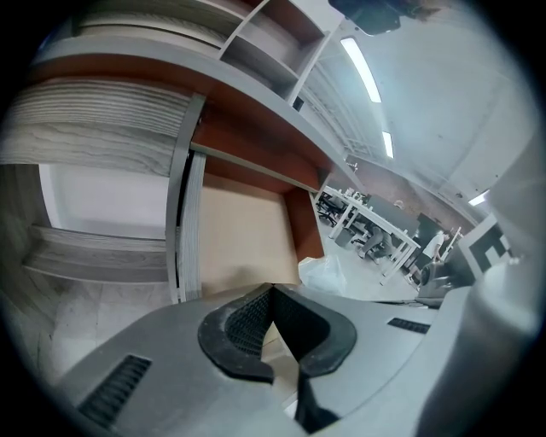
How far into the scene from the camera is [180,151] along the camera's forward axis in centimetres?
8.6

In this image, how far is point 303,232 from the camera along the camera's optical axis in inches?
8.53

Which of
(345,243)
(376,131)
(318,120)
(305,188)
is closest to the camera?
(305,188)

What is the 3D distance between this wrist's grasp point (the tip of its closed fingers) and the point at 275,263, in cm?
7.9

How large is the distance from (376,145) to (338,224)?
3.153m

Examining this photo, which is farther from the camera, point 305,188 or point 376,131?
point 376,131

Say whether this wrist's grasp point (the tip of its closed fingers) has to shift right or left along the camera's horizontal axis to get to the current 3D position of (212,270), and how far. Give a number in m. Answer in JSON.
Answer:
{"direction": "left", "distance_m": 0.072}

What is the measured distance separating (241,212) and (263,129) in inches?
4.30

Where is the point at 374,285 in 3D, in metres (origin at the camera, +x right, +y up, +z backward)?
(1.407, -0.926, -1.361)

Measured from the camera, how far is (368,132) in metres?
2.577

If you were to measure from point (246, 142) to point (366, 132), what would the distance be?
4282 mm

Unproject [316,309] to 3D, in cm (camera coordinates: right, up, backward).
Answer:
(2.5, -5.1, -6.0)

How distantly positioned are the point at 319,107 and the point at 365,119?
1.205m

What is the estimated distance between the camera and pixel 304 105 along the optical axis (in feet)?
8.884

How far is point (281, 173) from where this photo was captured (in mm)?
153

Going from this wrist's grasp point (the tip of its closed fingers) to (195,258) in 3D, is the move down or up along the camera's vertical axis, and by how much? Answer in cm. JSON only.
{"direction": "up", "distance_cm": 2.3}

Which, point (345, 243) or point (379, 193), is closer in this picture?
point (345, 243)

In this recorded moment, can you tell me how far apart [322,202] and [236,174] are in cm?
330.4

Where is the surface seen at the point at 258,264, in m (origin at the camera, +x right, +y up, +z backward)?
(-0.017, -0.063, -0.169)

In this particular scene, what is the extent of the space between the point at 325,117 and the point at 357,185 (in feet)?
13.665

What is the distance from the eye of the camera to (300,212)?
225 millimetres

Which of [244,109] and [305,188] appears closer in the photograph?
[244,109]

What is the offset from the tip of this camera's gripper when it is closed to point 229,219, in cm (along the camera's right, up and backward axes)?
(-6.3, 5.1, -5.0)

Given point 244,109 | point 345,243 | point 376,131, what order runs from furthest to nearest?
point 376,131 → point 345,243 → point 244,109

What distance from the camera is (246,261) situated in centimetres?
15.8

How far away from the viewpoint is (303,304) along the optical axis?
6.8 cm

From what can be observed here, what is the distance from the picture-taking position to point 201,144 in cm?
9.1
